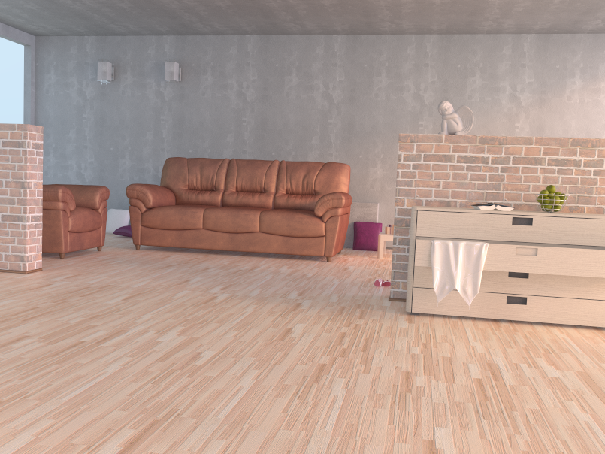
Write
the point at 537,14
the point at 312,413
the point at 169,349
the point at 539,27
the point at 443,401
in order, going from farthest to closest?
the point at 539,27 → the point at 537,14 → the point at 169,349 → the point at 443,401 → the point at 312,413

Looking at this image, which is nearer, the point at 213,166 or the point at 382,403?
the point at 382,403

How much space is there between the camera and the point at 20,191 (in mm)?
4655

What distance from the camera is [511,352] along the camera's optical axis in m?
3.03

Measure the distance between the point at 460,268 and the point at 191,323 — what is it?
1.42 m

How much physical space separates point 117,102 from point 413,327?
6054 mm

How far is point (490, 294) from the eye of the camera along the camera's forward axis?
12.2 ft

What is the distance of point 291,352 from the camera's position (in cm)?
282

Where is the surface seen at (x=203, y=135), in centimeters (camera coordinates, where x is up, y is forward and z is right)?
(112, 819, -122)

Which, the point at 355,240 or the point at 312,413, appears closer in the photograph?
the point at 312,413

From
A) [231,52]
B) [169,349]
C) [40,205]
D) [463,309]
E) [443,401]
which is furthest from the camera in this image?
[231,52]

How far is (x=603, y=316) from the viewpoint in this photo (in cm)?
361

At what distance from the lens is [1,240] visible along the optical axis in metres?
4.70

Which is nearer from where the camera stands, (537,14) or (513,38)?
(537,14)

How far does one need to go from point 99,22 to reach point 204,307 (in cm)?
510

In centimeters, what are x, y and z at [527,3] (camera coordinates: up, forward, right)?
(207, 629, 208)

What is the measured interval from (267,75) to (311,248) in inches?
107

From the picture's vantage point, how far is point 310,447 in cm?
181

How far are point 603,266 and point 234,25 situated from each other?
5.36 metres

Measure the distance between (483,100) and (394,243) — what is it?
3980 millimetres

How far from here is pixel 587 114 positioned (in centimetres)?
743

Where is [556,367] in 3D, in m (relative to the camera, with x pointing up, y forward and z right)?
(-0.58, 2.79, 1.05)

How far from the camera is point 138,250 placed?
6.51 metres
